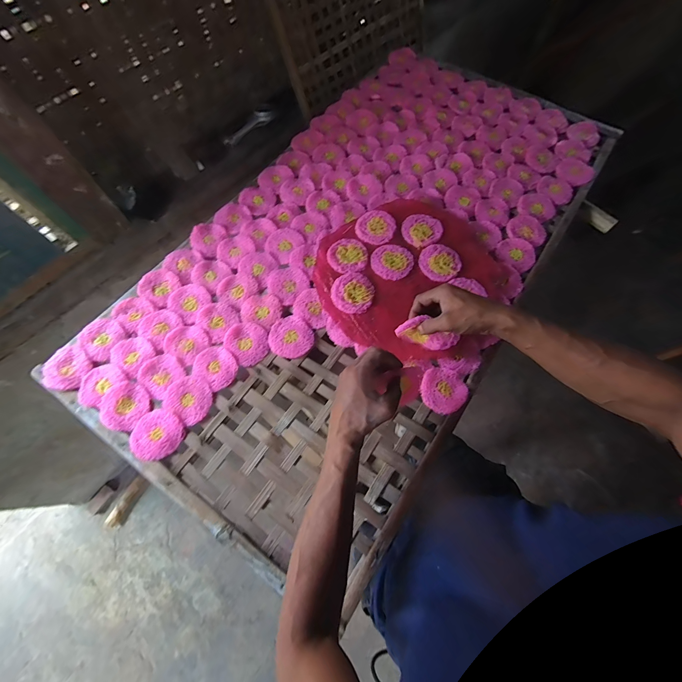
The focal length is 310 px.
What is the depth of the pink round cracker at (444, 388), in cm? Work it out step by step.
Opposite edges: (419, 391), (468, 391)
True size ≈ 8.4 cm
Size in the image = 468 − 419 = 49 px
Distance from the camera = focal length × true size / size in the image = 310 × 8.4 / 49 = 53.1 cm
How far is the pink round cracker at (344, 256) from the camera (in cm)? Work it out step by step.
Opposite edges: (326, 256), (368, 256)
True size ≈ 8.4 cm
Size in the image = 368 − 326 = 42 px
Distance from the camera = focal length × true size / size in the image = 310 × 8.4 / 42 = 62.0 cm
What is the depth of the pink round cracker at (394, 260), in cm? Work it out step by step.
Opposite edges: (370, 262), (414, 262)
True size ≈ 8.6 cm
Size in the image = 414 − 370 = 44 px
Distance from the camera = focal length × true size / size in the image = 310 × 8.6 / 44 = 60.6 cm
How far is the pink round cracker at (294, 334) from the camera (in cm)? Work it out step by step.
Opposite edges: (267, 338), (314, 338)
True size ≈ 8.5 cm
Size in the image = 314 − 267 = 47 px
Distance from the camera = focal length × true size / size in the image = 310 × 8.5 / 47 = 56.1 cm
